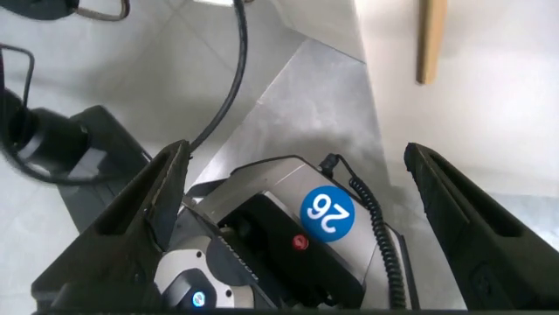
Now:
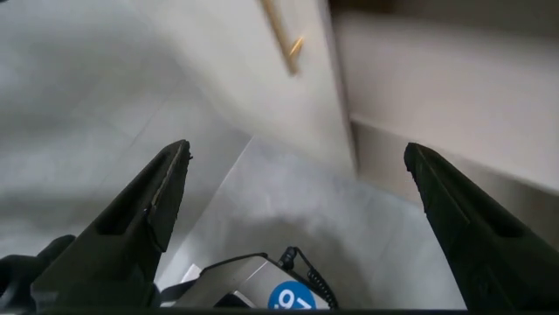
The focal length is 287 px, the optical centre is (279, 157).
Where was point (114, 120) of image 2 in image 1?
out of view
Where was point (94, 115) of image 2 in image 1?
out of view
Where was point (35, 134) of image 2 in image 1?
out of view
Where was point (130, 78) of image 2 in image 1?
out of view
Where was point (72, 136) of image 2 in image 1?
out of view
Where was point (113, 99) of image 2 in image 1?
out of view
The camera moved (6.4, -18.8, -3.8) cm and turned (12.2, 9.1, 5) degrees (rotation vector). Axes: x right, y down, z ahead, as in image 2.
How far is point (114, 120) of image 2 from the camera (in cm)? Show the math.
In image 1: out of view, so can't triangulate
Estimated depth ≈ 61.0 cm
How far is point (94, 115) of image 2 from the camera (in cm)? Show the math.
In image 1: out of view, so can't triangulate
Estimated depth ≈ 57.8 cm
